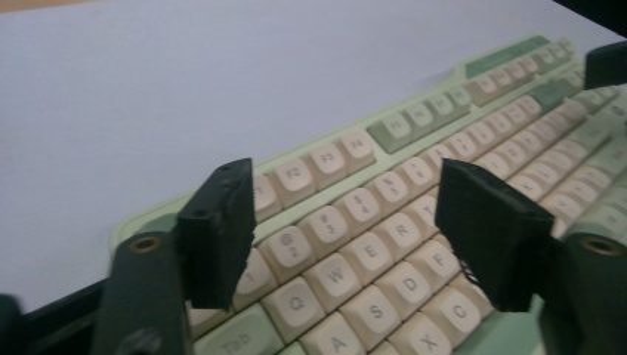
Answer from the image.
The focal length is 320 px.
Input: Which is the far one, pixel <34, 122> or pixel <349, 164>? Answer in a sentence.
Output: Between pixel <349, 164> and pixel <34, 122>, the one that lies farther from the camera is pixel <34, 122>.
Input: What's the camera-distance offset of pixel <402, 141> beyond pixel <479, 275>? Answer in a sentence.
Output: Relative to the camera, pixel <402, 141> is deeper than pixel <479, 275> by 0.091 m.
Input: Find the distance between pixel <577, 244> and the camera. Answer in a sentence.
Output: In this image, the depth of pixel <577, 244> is roughly 0.062 m.
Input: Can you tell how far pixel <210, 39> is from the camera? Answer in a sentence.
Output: The picture puts pixel <210, 39> at a depth of 0.257 m.
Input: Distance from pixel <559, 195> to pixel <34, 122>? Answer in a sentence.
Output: The vector from pixel <34, 122> to pixel <559, 195> has a length of 0.296 m.
